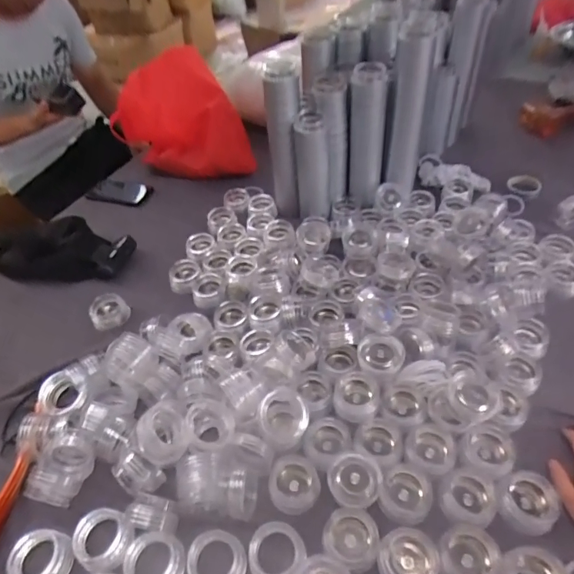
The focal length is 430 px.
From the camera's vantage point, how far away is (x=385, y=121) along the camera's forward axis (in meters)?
1.02

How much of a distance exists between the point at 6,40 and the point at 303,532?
1.26 m

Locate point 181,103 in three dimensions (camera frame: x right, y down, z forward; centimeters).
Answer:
(-24.1, -41.9, 99.1)

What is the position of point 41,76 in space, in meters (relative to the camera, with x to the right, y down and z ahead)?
(-0.664, -0.570, 1.176)

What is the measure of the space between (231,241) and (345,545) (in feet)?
1.86

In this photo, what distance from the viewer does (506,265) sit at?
731 mm

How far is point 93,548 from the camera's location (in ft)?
1.71

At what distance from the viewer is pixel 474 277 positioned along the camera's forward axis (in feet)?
2.42

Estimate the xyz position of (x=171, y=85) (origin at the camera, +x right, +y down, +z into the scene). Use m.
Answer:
(-0.259, -0.455, 0.978)

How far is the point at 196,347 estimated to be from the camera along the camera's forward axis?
0.69 metres

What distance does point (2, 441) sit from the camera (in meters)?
0.62

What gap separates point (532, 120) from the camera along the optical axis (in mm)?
1119

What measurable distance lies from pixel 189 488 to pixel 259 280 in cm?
32.8

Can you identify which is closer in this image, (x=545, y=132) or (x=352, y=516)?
(x=352, y=516)

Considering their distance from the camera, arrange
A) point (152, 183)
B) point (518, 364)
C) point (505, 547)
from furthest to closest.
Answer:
point (152, 183)
point (518, 364)
point (505, 547)

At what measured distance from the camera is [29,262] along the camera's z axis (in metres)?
0.88

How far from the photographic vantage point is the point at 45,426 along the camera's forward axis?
0.58 metres

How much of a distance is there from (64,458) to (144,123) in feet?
2.42

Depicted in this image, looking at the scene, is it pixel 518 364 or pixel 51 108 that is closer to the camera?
pixel 518 364

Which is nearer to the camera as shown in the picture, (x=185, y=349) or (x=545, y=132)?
(x=185, y=349)

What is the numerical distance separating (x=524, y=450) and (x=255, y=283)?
1.487ft

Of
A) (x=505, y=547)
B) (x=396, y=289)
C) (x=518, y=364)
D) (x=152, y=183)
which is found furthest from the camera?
(x=152, y=183)

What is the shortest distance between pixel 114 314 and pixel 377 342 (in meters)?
0.46
